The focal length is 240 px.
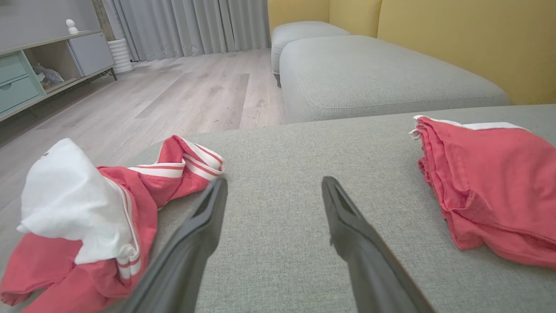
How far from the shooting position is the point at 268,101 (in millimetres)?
1619

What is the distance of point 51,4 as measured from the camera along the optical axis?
2.150 metres

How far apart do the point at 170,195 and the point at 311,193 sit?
0.529 feet

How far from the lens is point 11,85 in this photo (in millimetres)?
1447

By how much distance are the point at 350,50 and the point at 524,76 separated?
0.572 m

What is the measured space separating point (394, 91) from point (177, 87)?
1.961m

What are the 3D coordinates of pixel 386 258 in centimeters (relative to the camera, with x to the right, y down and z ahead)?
(3.0, 2.8, 6.4)

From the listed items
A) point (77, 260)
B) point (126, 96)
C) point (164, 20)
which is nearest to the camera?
point (77, 260)

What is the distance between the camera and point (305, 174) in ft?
0.990

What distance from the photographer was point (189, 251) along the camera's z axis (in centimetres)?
6.6

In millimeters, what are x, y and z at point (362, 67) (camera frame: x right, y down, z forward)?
(272, -285, 771)

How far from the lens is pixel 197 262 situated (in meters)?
0.068

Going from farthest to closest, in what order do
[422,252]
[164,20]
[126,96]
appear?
[164,20], [126,96], [422,252]

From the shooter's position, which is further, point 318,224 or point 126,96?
point 126,96

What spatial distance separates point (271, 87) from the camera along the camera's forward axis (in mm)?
1872

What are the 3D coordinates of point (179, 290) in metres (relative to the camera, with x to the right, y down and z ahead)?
(-0.025, 0.035, 0.059)

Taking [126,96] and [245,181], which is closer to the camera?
[245,181]

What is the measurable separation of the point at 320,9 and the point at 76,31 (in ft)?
8.036

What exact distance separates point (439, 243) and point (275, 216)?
0.152m

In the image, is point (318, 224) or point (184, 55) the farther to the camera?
point (184, 55)

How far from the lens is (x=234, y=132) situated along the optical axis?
1.501 feet

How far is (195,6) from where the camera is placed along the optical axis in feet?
10.438

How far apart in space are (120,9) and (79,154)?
13.198 ft
